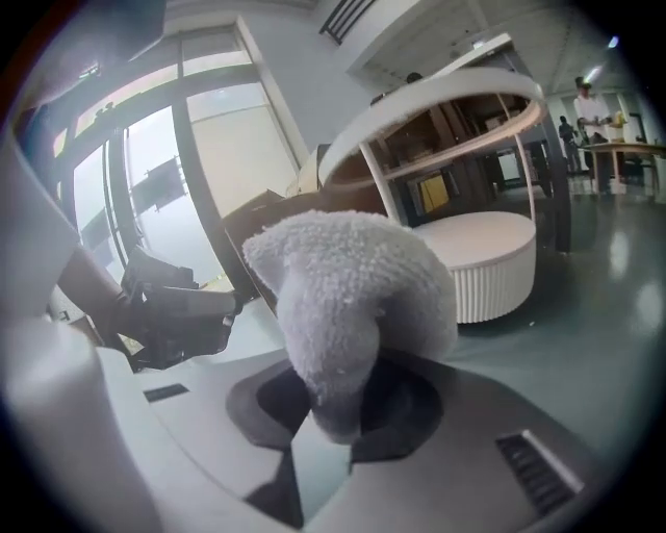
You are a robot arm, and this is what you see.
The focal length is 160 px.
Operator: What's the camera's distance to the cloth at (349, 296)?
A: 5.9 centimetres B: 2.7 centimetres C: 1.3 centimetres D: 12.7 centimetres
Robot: A
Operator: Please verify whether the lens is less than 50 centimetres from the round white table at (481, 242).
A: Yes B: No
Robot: A
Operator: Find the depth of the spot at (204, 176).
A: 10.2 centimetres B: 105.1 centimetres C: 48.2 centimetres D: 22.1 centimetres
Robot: B
